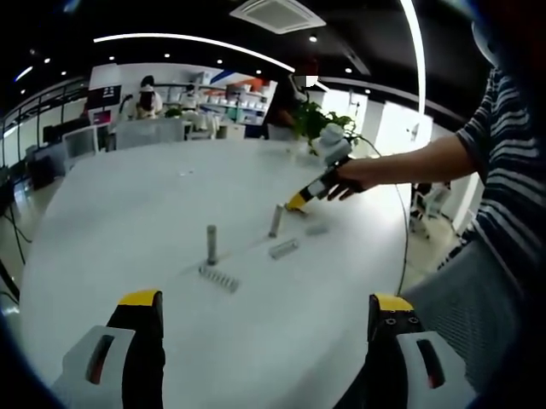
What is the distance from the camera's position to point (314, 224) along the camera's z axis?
1.212 feet

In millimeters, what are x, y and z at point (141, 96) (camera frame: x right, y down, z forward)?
(-1575, -1406, 1435)

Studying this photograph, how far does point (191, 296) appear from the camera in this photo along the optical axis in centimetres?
17.8

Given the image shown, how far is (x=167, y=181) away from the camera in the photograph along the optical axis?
1.403 ft

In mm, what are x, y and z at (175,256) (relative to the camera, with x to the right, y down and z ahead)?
(-133, 63, 222)

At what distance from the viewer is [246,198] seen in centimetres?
42.3

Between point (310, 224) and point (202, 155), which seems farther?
point (202, 155)

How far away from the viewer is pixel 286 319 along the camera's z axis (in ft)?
0.57

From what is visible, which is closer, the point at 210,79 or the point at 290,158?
the point at 290,158

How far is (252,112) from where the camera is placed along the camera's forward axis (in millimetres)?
4377

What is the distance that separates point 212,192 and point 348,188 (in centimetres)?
31.3

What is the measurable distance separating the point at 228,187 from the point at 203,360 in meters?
0.40

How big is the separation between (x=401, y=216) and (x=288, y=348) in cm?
59.9

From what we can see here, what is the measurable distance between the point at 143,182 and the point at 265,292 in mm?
430

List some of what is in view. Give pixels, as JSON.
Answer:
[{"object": "striped sleeve", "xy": [481, 135]}]

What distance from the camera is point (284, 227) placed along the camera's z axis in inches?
13.38

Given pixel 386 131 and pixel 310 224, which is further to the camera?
pixel 386 131

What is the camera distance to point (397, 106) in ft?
10.72
